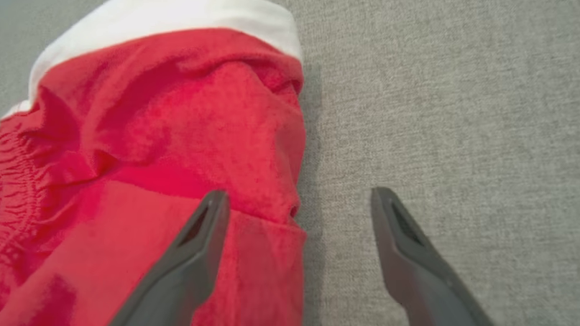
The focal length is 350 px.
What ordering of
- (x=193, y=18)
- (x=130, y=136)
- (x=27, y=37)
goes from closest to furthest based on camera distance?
(x=193, y=18), (x=130, y=136), (x=27, y=37)

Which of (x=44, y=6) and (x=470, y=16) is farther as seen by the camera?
(x=44, y=6)

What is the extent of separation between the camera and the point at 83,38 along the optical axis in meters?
0.130

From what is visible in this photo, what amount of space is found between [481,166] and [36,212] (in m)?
0.185

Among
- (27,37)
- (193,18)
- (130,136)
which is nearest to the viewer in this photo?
(193,18)

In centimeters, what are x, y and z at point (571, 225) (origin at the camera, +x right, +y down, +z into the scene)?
(9.1, 2.0, 11.4)

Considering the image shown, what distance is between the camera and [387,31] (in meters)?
0.163

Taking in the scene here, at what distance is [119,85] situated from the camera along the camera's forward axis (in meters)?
0.128

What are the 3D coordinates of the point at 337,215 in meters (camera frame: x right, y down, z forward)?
(0.019, 0.021, 0.140)

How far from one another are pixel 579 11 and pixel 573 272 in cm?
10.1

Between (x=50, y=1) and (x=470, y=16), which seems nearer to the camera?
(x=470, y=16)

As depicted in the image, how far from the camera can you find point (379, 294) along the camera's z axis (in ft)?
0.413

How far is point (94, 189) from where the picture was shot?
159 millimetres

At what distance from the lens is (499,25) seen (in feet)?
0.481

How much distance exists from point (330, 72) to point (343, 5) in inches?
1.57

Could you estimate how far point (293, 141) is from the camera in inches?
5.22

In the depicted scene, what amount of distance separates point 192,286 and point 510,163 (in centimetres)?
11.4

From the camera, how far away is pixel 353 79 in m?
0.160

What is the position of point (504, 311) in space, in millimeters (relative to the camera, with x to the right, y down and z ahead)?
(69, 48, 112)

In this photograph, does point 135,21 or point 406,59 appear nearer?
point 135,21

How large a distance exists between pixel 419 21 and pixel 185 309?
150mm

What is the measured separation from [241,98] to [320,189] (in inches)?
2.00

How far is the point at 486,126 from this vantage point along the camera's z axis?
13.3 centimetres
